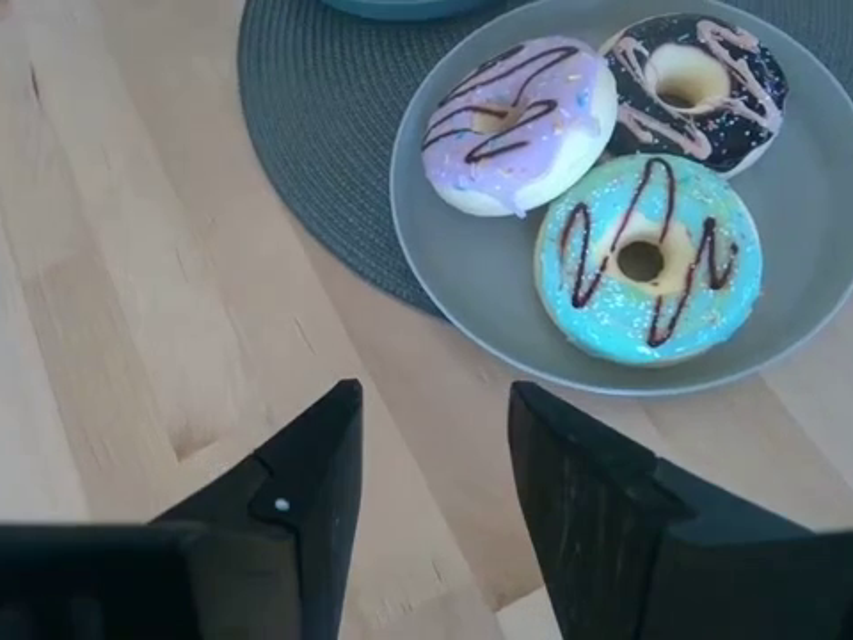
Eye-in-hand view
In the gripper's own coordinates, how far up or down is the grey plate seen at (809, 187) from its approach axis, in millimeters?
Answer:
up by 23 mm
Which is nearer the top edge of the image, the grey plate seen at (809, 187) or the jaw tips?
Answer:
the grey plate seen at (809, 187)
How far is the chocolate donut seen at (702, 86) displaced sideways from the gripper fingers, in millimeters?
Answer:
right by 123 mm
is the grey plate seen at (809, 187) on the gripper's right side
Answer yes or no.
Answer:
yes
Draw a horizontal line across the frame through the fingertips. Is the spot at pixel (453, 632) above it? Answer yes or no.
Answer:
no
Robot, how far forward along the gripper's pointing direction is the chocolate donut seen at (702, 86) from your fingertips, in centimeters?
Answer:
about 17.0 cm
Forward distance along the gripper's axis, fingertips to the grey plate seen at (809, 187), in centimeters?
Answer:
about 15.1 cm
